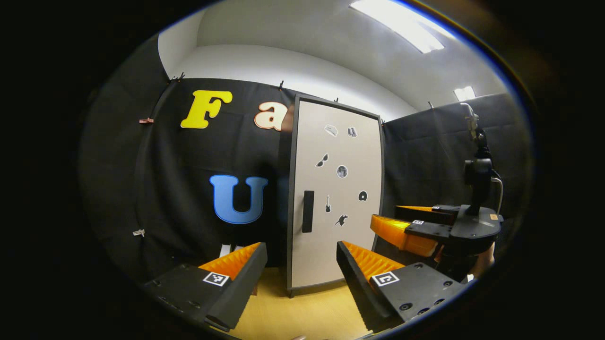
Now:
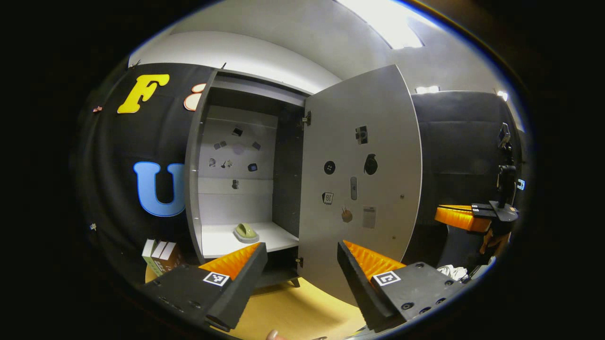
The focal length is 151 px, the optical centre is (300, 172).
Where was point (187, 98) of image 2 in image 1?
[256, 116]
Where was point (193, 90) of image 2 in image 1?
[260, 109]
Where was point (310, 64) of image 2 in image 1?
[356, 77]
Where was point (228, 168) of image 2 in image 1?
hidden
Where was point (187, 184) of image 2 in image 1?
[292, 197]
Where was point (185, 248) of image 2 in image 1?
hidden
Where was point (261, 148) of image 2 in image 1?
hidden
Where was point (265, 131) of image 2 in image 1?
hidden
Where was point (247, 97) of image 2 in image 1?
hidden
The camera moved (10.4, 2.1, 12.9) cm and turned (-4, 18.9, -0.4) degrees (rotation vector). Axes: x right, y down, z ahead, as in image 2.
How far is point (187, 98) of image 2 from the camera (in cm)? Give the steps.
In image 1: (256, 116)
Lens distortion: too large to triangulate
Depth by eye ≈ 57.5 cm
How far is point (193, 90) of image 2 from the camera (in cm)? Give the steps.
In image 1: (260, 109)
Lens distortion: too large to triangulate
Depth by eye ≈ 58.9 cm
